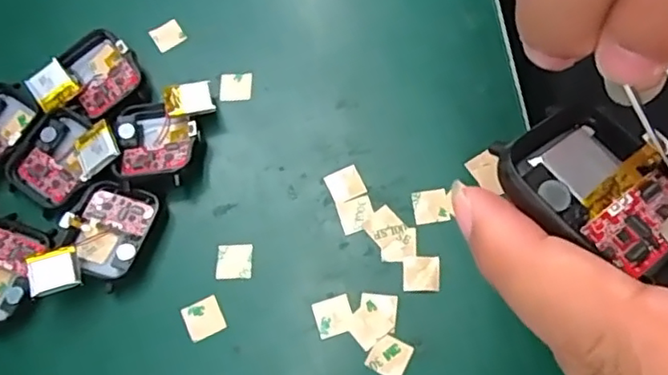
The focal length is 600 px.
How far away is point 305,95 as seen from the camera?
0.296 m

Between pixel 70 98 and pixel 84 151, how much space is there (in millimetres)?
35

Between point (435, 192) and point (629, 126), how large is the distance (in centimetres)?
13.5

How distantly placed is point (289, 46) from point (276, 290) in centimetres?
12.8

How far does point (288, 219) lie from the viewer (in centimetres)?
27.2

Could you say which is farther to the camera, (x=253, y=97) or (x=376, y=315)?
(x=253, y=97)

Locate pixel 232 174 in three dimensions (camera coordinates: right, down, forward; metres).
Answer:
(-0.047, -0.006, 0.283)

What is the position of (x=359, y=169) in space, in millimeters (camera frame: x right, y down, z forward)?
(12, -8, 279)

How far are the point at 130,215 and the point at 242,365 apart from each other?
0.084 metres

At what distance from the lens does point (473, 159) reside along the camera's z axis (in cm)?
27.4

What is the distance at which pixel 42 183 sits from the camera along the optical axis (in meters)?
0.283

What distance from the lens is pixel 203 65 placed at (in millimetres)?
310

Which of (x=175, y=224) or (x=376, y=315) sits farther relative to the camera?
(x=175, y=224)

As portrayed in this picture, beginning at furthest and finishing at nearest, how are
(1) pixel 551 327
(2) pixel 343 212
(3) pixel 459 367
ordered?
(2) pixel 343 212 → (3) pixel 459 367 → (1) pixel 551 327

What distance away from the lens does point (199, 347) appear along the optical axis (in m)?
0.253

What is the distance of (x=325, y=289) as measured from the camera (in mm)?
258

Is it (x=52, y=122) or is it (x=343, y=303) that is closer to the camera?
(x=343, y=303)

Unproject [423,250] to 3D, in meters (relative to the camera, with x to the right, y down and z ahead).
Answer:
(0.038, 0.027, 0.260)

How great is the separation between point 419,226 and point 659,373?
0.168 m

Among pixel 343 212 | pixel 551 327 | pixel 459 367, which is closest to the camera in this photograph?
pixel 551 327

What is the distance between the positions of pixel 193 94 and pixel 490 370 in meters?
0.181

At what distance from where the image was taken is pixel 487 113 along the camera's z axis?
0.283m

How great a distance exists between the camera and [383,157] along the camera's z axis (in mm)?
280
